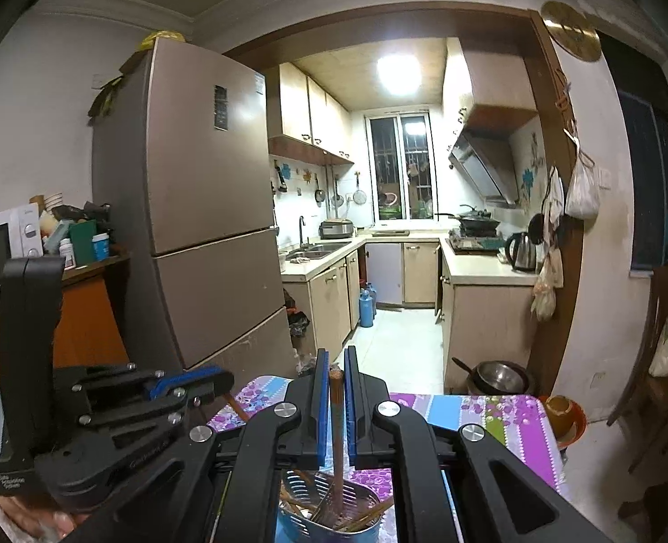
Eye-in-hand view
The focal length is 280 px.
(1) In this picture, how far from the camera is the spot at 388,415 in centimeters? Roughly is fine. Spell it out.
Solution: Seven centimetres.
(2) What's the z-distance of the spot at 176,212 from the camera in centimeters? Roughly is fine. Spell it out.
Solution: Sixty-eight centimetres.
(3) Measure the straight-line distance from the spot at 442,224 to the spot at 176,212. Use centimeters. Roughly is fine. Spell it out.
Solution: Two hundred ninety-eight centimetres.
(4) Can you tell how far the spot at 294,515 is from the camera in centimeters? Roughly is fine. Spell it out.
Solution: Twenty-three centimetres.
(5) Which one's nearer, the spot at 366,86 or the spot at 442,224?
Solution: The spot at 366,86.
